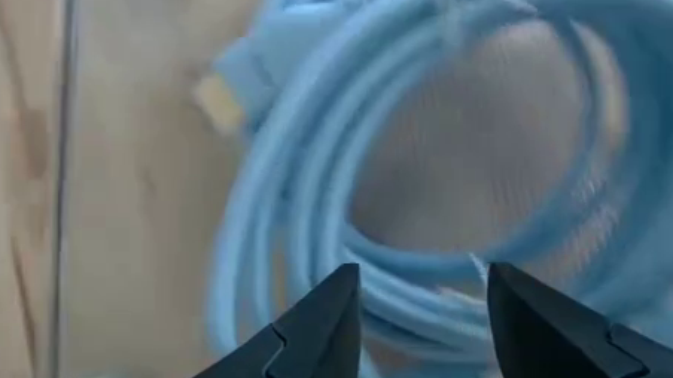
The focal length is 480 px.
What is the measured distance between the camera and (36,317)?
188 mm

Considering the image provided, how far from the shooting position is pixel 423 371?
0.15 m

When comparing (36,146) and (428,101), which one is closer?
(428,101)

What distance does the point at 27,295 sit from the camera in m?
0.19

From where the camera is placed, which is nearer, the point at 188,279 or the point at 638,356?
the point at 638,356

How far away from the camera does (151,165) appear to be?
7.80 inches

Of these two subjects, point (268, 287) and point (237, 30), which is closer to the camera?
point (268, 287)

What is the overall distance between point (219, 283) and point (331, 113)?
0.04 m

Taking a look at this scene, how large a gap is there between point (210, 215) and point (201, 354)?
5.1cm

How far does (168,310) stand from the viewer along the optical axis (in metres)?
0.18

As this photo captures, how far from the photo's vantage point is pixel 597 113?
170 millimetres

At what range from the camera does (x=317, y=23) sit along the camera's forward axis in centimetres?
11.6

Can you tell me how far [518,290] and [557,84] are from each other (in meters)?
0.12

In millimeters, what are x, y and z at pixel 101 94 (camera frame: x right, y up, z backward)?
(-95, 39, -211)

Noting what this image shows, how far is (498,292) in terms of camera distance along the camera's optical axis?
10.2cm

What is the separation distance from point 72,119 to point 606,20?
0.20 metres

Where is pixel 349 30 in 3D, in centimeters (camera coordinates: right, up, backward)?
(0.3, 3.5, -10.9)

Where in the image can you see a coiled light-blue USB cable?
(361, 106)
